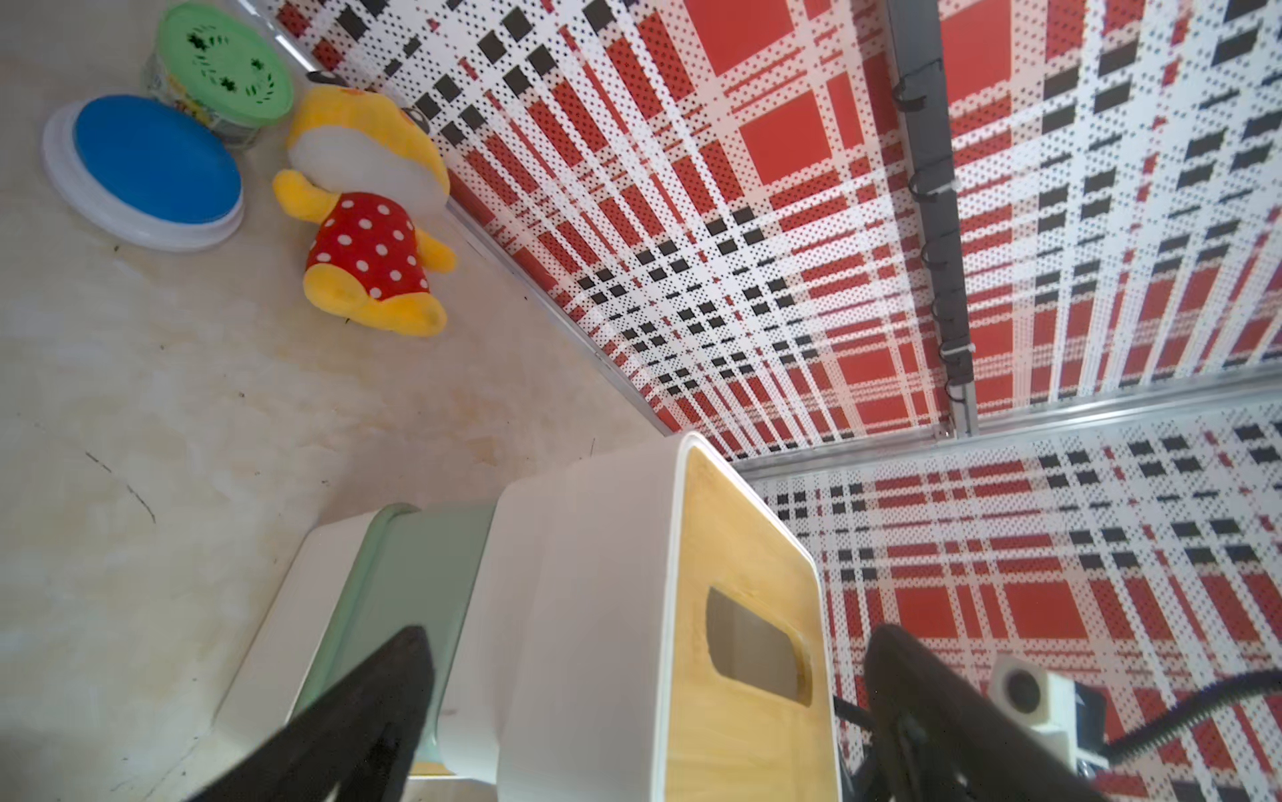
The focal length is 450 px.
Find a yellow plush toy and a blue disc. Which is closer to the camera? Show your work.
Yellow plush toy: pixel (367, 182), depth ≈ 35.9 cm
Blue disc: pixel (157, 160), depth ≈ 27.8 cm
Depths: 27.8 < 35.9
Closer: blue disc
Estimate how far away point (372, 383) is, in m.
0.388
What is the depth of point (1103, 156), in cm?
40.9
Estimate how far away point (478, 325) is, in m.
0.501
